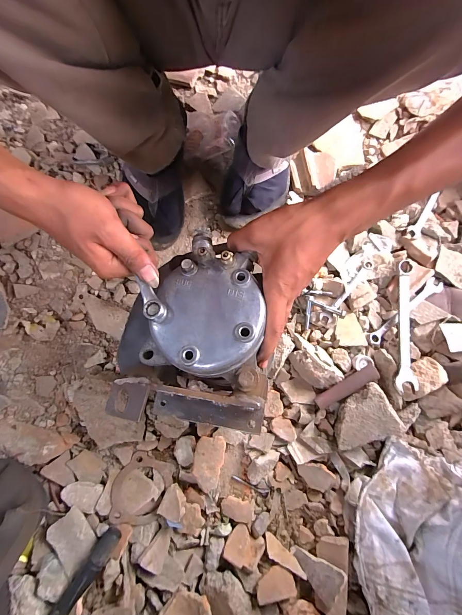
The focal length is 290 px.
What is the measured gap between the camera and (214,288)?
280mm

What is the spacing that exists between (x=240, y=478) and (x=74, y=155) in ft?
1.980

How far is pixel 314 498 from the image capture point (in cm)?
43.4

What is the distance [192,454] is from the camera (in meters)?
0.429

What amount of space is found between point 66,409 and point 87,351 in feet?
0.297

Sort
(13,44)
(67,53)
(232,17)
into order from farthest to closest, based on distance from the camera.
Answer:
(232,17)
(67,53)
(13,44)

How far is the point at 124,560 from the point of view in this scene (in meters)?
0.389

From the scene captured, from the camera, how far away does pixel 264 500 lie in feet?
1.429

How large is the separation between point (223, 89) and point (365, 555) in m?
0.797

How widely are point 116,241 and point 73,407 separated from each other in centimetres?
30.7

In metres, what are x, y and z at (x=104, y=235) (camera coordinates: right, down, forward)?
(-0.106, -0.061, 0.245)

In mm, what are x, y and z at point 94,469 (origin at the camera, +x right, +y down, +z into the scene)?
(-197, 235, 422)

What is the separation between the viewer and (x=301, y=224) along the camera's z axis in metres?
0.256

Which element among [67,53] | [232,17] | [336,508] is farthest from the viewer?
[336,508]

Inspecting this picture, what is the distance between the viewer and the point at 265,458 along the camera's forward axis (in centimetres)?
42.7

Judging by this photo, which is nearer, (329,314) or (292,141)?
(292,141)

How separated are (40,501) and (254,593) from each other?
0.310 metres

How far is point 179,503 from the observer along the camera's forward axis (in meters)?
0.406

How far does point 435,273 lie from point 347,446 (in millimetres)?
311

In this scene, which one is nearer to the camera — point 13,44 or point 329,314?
point 13,44

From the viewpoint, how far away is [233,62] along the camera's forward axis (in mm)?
412

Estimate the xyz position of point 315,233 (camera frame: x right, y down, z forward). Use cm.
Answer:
(7.5, -6.5, 25.8)
